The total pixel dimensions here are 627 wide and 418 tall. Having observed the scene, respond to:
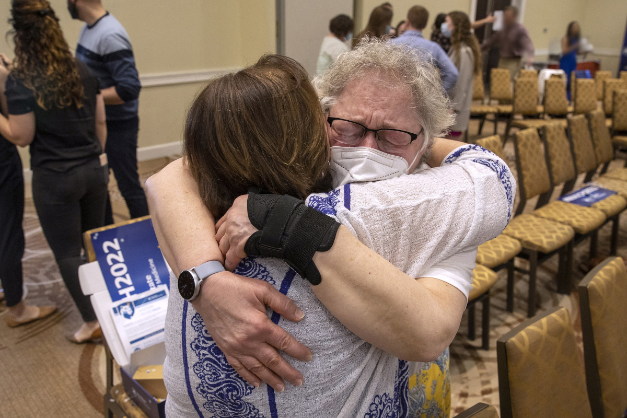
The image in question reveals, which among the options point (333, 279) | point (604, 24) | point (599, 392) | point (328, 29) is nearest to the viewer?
point (333, 279)

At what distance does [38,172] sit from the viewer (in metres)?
2.23

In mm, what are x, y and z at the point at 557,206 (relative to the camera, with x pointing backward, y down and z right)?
(-3264, -18, 1830)

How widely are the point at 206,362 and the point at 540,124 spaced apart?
6.24 meters

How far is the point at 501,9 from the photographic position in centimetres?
1038

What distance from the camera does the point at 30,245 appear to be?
3543 millimetres

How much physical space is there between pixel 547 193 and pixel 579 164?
2.15ft

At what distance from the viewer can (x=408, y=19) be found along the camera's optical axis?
160 inches

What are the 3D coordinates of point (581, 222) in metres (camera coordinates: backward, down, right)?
(-3.01, 0.09, 1.85)

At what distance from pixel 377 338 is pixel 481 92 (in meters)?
7.18

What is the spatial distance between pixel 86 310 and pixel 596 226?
3379 mm

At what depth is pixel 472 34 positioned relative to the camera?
4.54 meters

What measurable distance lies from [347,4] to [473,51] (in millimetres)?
2948

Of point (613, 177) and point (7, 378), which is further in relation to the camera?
point (613, 177)

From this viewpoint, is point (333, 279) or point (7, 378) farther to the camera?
point (7, 378)

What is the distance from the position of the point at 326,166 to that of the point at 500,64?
26.2 ft

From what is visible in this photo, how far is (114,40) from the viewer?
2.77 m

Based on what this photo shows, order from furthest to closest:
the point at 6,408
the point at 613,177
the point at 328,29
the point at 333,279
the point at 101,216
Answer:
the point at 328,29 → the point at 613,177 → the point at 101,216 → the point at 6,408 → the point at 333,279

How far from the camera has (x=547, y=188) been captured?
335 cm

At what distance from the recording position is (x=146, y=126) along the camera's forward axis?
18.1ft

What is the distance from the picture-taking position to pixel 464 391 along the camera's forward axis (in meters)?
2.22

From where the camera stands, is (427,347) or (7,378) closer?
(427,347)

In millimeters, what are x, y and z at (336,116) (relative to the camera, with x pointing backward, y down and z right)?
(-987, -209, 52)
